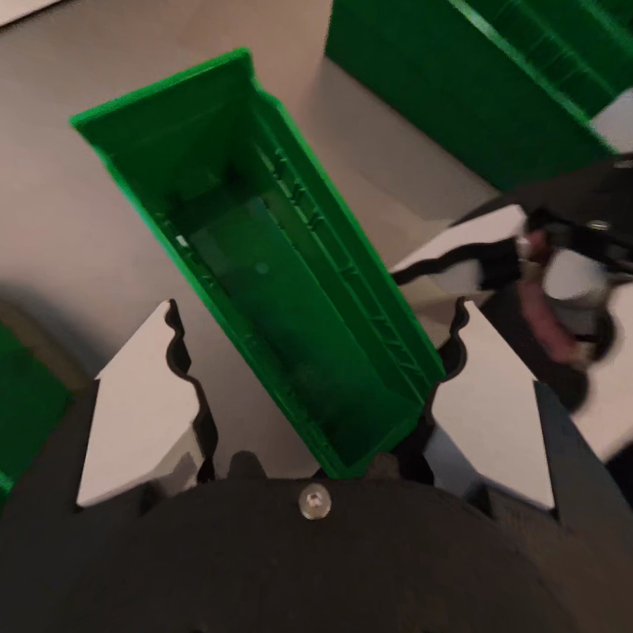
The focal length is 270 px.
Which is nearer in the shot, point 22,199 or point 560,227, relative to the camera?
point 560,227

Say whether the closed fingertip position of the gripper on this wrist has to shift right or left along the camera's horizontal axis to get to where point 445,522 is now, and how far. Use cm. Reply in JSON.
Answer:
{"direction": "right", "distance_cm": 2.2}

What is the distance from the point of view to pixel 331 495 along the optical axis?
50mm

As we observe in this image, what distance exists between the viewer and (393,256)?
29.0 cm

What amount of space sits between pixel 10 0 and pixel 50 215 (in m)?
0.166

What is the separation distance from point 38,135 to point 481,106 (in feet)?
1.249

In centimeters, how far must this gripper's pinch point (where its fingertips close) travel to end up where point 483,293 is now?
25.7

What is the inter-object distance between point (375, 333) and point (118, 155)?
21.1 cm

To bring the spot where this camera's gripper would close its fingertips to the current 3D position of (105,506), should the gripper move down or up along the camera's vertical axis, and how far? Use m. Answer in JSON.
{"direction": "down", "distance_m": 0.053}

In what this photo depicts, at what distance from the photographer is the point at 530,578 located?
41 millimetres

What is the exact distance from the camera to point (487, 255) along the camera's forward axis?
17.1cm

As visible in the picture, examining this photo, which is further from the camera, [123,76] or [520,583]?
[123,76]

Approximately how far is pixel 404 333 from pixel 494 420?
0.405ft

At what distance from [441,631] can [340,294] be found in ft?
0.682

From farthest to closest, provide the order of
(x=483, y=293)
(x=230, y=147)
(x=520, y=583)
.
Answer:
1. (x=483, y=293)
2. (x=230, y=147)
3. (x=520, y=583)

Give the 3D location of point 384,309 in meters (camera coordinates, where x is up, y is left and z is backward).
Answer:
(0.005, -0.049, -0.191)

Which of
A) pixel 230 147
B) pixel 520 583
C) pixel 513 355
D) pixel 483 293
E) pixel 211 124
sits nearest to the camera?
pixel 520 583

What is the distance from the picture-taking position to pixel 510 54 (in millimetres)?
202

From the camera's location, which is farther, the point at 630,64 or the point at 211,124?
the point at 630,64

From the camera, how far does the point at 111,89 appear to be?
22.7cm

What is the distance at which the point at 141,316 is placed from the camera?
0.754 feet

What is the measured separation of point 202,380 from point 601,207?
29.2cm

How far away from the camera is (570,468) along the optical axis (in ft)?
0.189

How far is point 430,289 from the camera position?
0.982 ft

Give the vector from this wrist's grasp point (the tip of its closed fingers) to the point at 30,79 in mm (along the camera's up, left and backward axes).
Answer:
(175, 230, -61)

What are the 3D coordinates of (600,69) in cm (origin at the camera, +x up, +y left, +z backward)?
(23.5, -27.0, -25.2)

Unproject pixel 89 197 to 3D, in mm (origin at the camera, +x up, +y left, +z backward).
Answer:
(99, 190, -221)
